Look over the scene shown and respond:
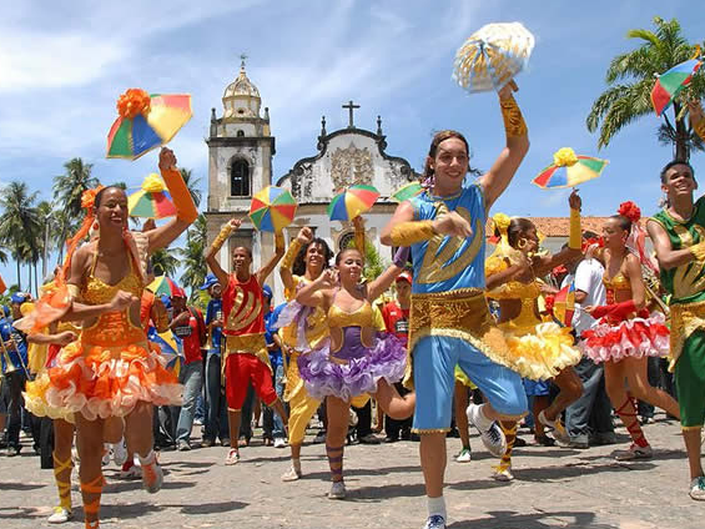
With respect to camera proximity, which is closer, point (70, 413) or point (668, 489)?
point (70, 413)

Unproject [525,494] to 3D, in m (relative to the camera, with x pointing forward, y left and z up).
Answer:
(5.91, -1.28, -1.70)

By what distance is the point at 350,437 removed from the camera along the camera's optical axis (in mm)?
11310

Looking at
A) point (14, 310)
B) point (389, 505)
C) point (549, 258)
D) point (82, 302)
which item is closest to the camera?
point (82, 302)

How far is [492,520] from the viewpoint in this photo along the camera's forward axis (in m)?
4.96

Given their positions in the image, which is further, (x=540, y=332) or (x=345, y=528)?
(x=540, y=332)

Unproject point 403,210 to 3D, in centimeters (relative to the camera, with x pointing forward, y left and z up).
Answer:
(484, -31, 33)

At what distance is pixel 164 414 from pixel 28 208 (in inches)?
2509

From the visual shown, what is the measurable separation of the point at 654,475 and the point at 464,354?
2.77 metres

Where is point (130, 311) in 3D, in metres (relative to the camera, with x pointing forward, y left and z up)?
(4.77, 1.34, -0.28)

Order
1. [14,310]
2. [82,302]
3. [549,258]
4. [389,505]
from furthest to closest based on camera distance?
[14,310] > [549,258] > [389,505] > [82,302]

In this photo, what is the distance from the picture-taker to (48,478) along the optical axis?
829 cm

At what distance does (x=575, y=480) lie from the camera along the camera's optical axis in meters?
6.48

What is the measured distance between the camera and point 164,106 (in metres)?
4.79

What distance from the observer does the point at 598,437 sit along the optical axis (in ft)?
30.5

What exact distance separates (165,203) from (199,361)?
555 cm

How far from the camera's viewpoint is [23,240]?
226 ft

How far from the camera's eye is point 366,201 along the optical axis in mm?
7978

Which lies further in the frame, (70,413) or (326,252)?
(326,252)

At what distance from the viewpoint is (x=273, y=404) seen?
969 cm

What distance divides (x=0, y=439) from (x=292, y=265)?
762cm

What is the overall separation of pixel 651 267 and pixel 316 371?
3.74 m

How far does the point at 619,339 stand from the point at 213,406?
20.0 feet
